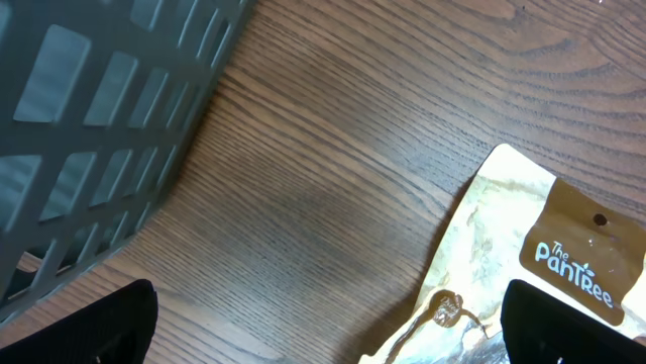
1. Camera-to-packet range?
About 20.1 cm.
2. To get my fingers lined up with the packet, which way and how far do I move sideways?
Roughly 12.8 cm to the right.
